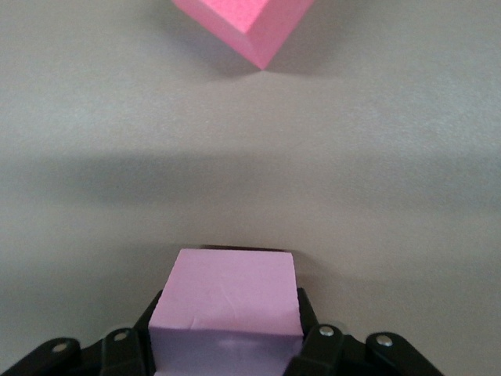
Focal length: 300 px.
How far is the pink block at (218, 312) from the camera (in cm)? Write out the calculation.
Actual size ≈ 5.6 cm
Edge pixels: (154, 312), (298, 312)
Apparent size = 298 - 154 = 144 px
Distance from the camera = focal length * actual size / apparent size = 300 * 5.6 / 144 = 11.7 cm
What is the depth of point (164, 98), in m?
0.17
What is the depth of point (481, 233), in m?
0.16
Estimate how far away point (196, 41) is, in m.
0.17
